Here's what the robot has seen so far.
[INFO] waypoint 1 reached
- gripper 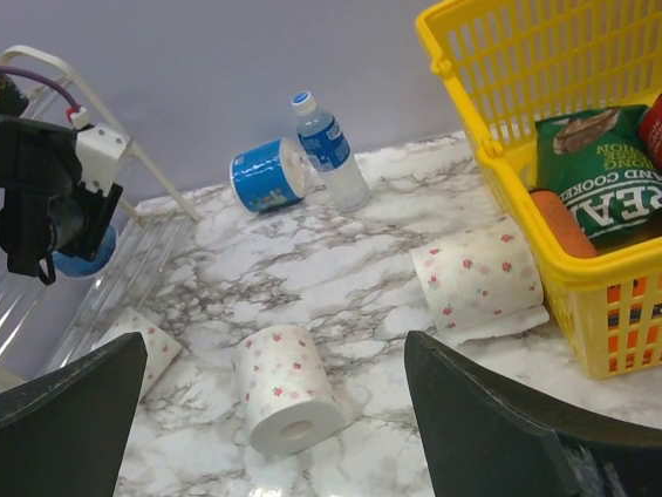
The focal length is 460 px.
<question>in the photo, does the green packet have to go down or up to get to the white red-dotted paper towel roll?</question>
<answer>down</answer>
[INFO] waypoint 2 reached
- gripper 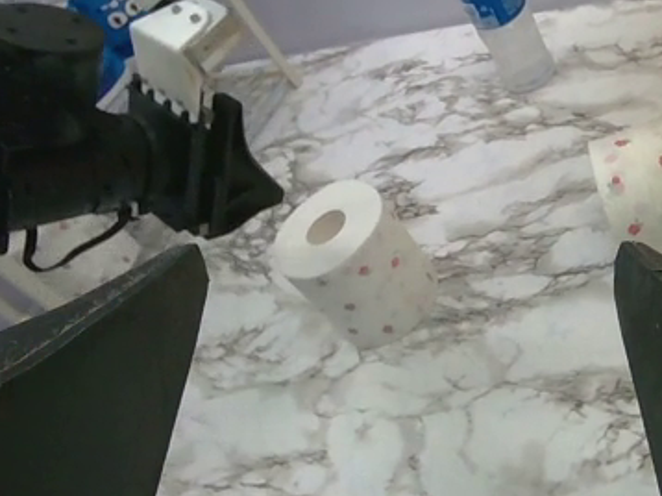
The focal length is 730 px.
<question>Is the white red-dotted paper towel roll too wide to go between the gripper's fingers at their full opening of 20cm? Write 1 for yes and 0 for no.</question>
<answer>0</answer>
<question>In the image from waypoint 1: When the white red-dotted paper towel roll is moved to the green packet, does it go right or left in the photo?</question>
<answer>right</answer>
